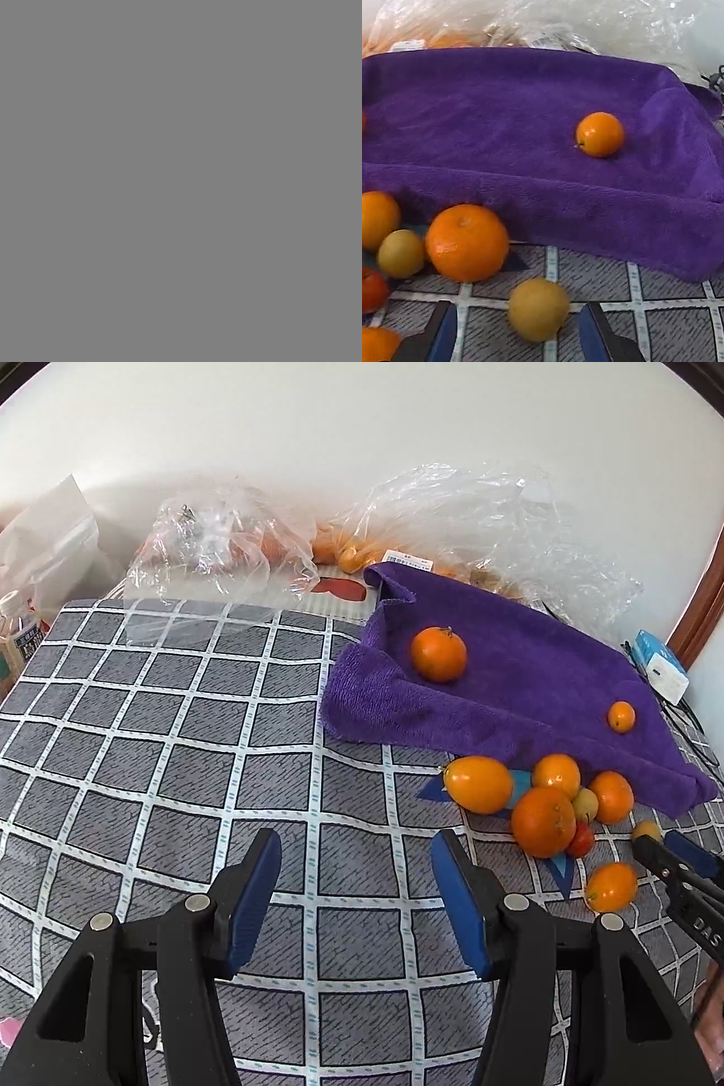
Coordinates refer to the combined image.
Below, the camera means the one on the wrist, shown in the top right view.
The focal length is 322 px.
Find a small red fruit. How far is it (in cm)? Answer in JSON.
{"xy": [364, 290], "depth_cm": 13.6}
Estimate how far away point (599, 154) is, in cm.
20.6
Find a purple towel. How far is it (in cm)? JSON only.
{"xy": [512, 145], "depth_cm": 22.5}
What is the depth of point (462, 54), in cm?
29.4
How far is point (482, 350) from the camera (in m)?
0.134
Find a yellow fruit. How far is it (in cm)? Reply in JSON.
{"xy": [538, 309], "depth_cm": 12.8}
